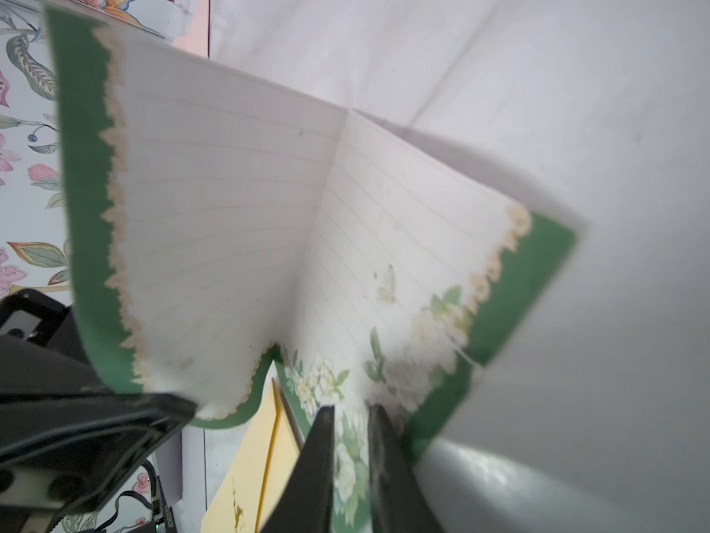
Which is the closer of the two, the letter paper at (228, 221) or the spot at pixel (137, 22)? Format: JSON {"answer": "letter paper at (228, 221)"}
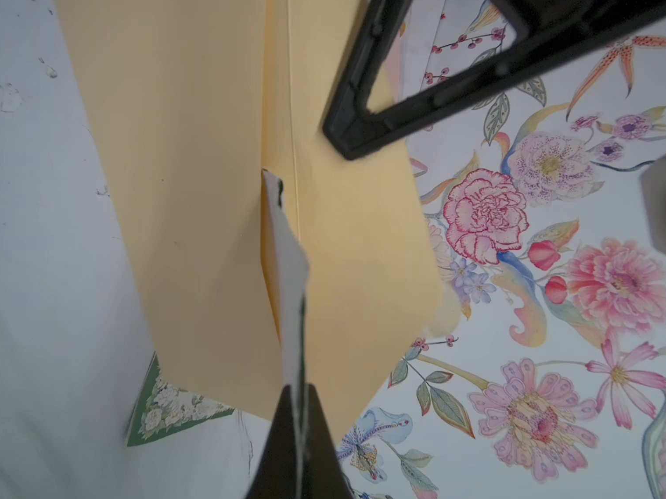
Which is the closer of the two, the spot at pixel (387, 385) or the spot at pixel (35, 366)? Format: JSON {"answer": "spot at pixel (35, 366)"}
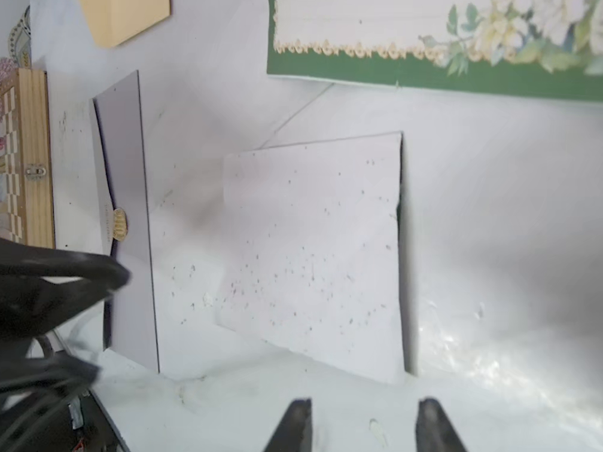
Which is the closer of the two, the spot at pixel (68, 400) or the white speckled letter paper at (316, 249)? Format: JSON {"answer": "spot at pixel (68, 400)"}
